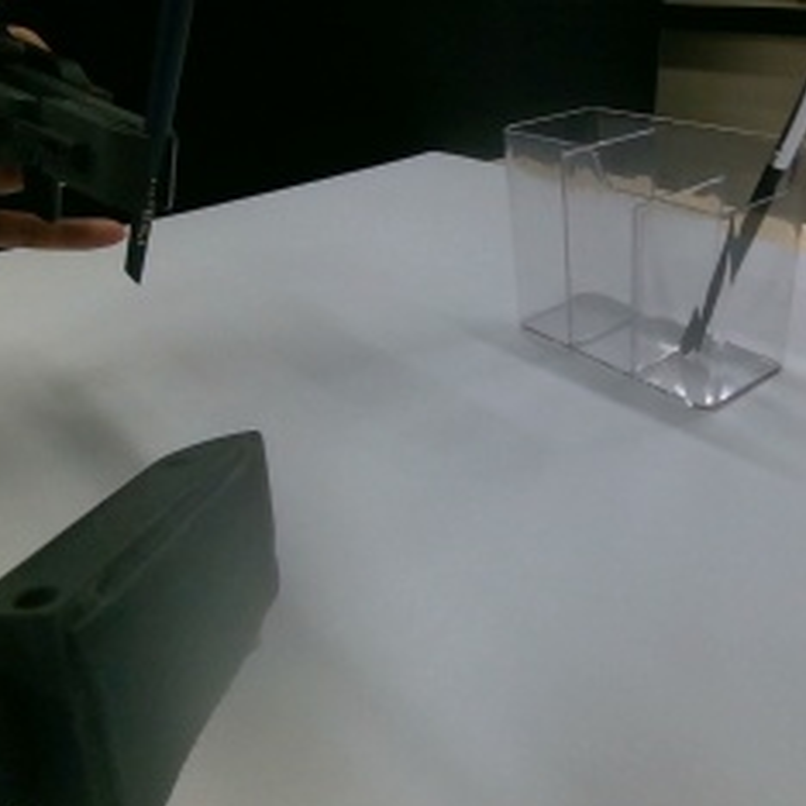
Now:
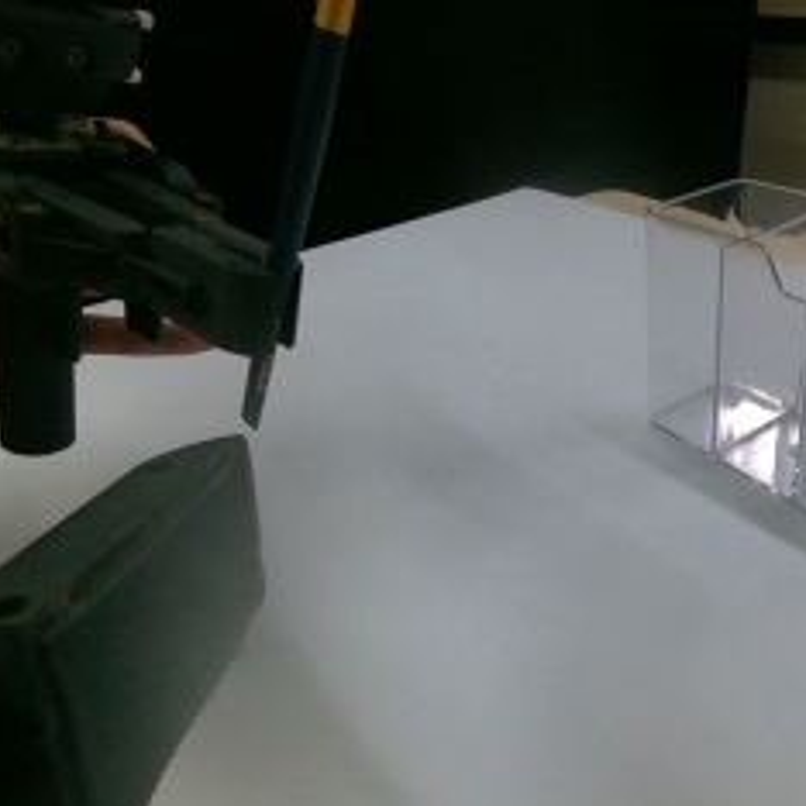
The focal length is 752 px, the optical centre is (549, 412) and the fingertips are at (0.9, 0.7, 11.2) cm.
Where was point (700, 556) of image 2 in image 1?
[552, 419]
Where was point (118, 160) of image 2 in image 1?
[17, 54]
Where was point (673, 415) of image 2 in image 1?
[542, 320]
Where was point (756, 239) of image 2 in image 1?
[589, 146]
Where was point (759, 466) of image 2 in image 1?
[611, 354]
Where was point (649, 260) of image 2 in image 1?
[509, 180]
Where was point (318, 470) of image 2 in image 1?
[221, 368]
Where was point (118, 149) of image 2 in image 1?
[16, 46]
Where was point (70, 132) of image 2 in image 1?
out of view
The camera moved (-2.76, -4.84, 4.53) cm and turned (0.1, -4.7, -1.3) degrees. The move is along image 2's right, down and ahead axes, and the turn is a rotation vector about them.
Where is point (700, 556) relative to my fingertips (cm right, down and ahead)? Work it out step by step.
In image 1: (552, 419)
Lens distortion: small
With the camera's turn undone = (552, 419) rotated by (-0.1, 4.7, 1.3) degrees = (614, 421)
Disparity in y = 421 - 556 = -135 px
Pixels from centre = 421 - 412 = 9 px
Depth = (focal length * move down - pixels from centre * move ahead) / disparity = (752 * (-4.84) - 9 * 4.53) / (-135) = (-3639.68 - 40.77) / (-135) = -3680.45 / (-135) = 27.3 cm
Right of the camera = (x - centre x) * depth / focal length = (700 - 549) * 27.3 / 752 = 5.5 cm
Down from the camera = (y - centre y) * depth / focal length = (556 - 412) * 27.3 / 752 = 5.2 cm
From the fingertips = (right, down, depth) - fingertips = (5.5, 5.2, 27.3) - (0.9, 0.7, 11.2) = (4.6, 4.5, 16.1) cm
If I closed now, would that point be between the fingertips? no
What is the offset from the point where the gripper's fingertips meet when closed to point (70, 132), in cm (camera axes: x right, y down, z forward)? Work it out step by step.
In image 1: out of view, so can't triangulate
Depth ~ 22.7 cm
Right of the camera = (x - centre x) * depth / focal length = (70 - 549) * 22.7 / 752 = -14.5 cm
Down from the camera = (y - centre y) * depth / focal length = (132 - 412) * 22.7 / 752 = -8.5 cm
From the fingertips = (right, down, depth) - fingertips = (-14.5, -8.5, 22.7) - (0.9, 0.7, 11.2) = (-15.4, -9.2, 11.5) cm
If I closed now, would that point be between the fingertips? no
